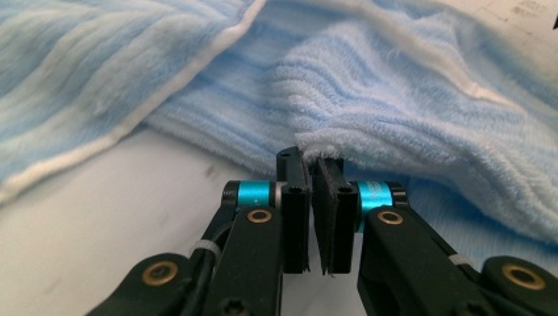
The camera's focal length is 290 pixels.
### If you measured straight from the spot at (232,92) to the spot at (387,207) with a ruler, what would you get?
0.091 meters

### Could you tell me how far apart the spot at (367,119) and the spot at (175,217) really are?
0.082 meters

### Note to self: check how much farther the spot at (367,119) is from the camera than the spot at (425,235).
0.036 meters

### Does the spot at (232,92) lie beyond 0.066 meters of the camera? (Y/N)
Y

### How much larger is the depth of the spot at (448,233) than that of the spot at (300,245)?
0.028 meters

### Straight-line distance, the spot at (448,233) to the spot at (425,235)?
0.054 meters

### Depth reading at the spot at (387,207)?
0.074 meters

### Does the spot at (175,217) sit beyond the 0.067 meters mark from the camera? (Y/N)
Y

